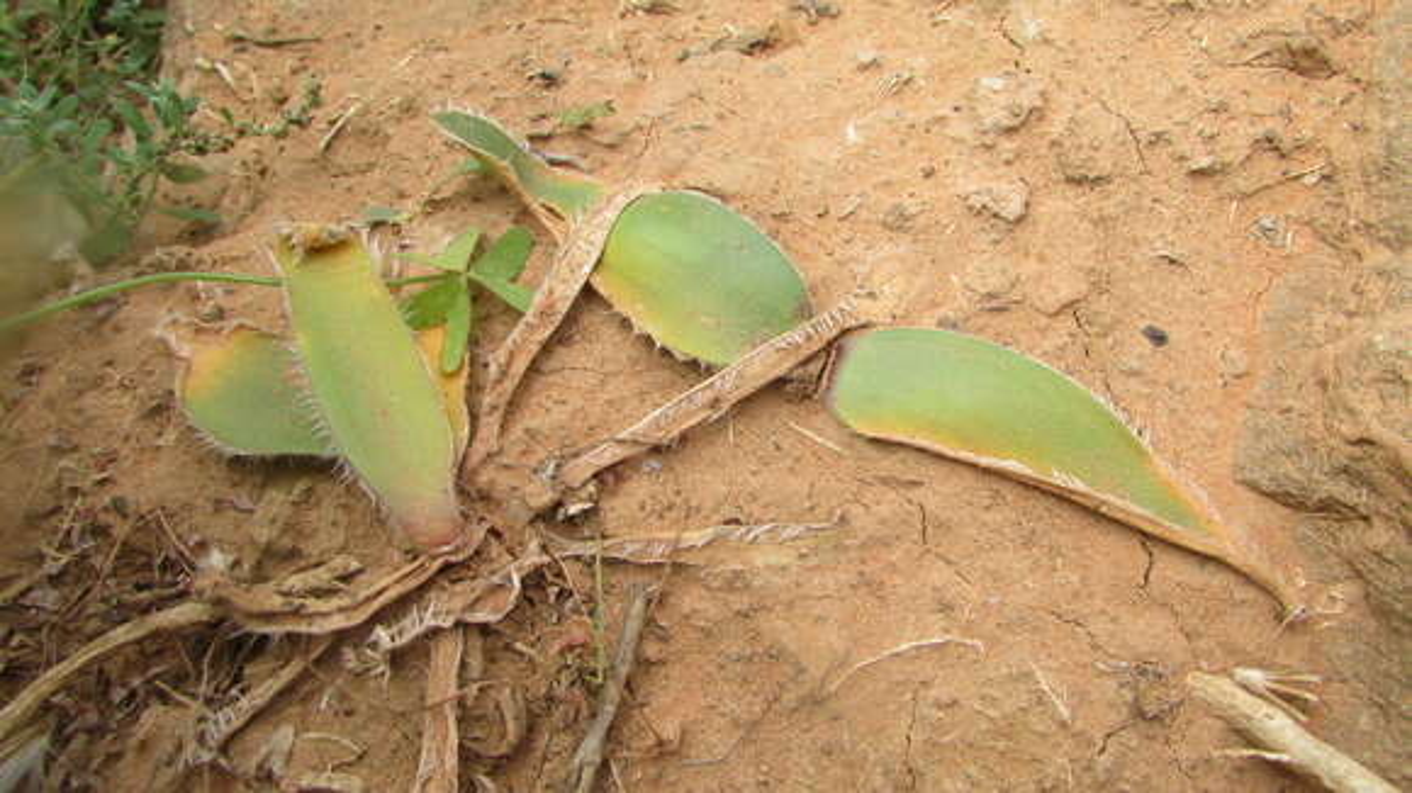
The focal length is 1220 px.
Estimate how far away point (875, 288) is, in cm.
26.4
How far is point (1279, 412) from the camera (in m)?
0.240
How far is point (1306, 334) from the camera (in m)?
0.248
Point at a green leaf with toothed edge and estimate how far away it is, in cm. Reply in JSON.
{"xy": [1021, 431], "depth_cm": 23.6}
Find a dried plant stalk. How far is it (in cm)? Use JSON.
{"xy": [507, 582], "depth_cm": 23.3}
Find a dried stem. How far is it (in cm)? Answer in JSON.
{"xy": [709, 397], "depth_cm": 24.7}
